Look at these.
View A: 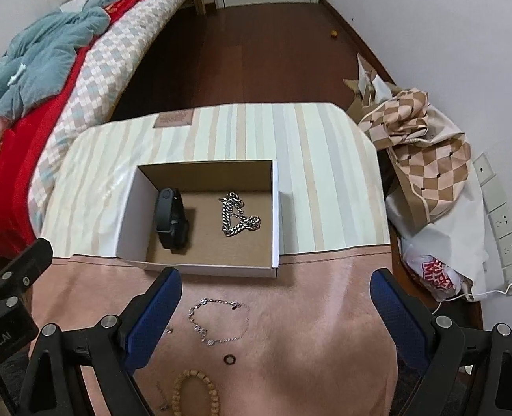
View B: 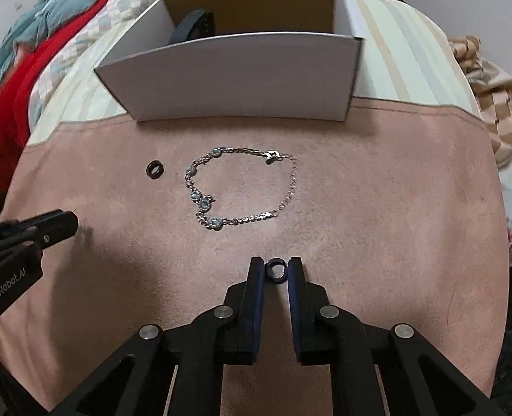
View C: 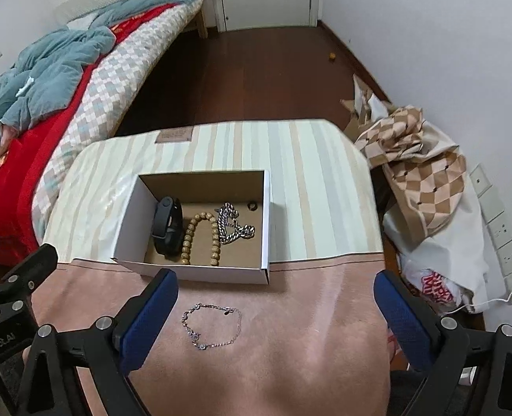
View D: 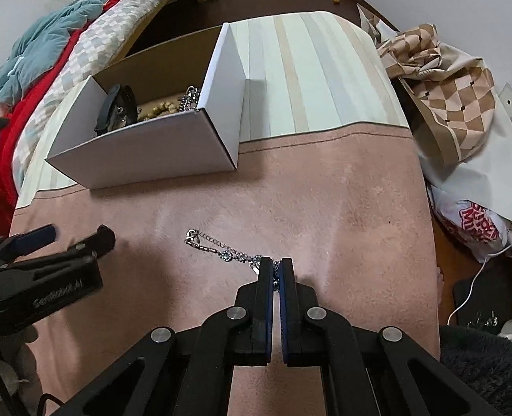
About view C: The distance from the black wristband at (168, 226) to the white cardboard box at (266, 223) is 127 mm.
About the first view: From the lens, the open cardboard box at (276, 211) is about 244 mm away.
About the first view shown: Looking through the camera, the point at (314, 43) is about 1261 mm away.
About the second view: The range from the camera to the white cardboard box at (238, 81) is 140 mm.
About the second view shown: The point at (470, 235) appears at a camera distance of 116 mm.
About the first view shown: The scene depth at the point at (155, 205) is 332 mm.
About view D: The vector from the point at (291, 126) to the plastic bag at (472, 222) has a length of 484 mm.
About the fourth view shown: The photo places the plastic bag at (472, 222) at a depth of 374 mm.
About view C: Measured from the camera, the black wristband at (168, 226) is 290 mm away.
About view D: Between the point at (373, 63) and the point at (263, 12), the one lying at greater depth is the point at (263, 12).
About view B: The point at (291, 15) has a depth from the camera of 179 mm.
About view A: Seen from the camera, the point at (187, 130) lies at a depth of 392 mm.
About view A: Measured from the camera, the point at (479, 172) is 519 mm away.
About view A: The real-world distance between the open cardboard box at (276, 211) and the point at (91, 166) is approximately 375 mm.
